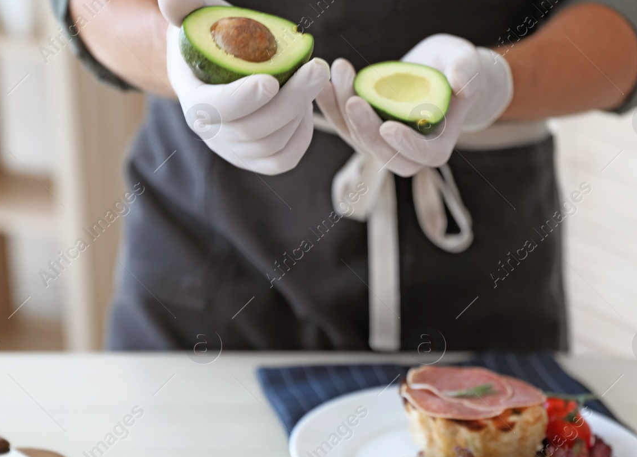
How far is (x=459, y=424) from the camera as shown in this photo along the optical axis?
739 mm

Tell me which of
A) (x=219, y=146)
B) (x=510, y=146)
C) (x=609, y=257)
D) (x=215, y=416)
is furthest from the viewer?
(x=609, y=257)

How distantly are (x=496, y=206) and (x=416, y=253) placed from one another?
0.38 ft

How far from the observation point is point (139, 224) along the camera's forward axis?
1182 millimetres

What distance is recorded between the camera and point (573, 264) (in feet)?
7.34

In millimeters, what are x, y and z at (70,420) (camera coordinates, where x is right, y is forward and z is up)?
(-239, 875, -185)

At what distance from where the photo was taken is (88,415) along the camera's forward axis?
88cm

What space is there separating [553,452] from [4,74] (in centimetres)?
203

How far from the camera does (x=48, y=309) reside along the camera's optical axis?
256cm

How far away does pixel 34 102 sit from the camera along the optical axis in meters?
2.44

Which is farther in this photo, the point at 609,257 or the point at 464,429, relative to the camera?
the point at 609,257

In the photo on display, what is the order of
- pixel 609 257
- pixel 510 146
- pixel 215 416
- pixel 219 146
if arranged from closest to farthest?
pixel 219 146 < pixel 215 416 < pixel 510 146 < pixel 609 257

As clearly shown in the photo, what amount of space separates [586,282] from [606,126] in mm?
390

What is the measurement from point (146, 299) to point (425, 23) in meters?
0.48

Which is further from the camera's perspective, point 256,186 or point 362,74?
point 256,186

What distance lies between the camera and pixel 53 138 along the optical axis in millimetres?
2247

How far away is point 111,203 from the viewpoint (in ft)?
6.81

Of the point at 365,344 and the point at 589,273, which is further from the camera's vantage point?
the point at 589,273

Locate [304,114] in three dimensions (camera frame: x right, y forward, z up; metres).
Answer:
(-0.01, 0.71, 0.09)

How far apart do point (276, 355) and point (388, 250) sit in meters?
0.18

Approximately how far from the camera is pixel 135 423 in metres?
0.87

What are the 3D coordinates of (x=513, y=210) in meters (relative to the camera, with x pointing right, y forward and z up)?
(0.24, 1.12, 0.02)

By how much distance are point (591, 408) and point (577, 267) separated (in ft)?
4.53
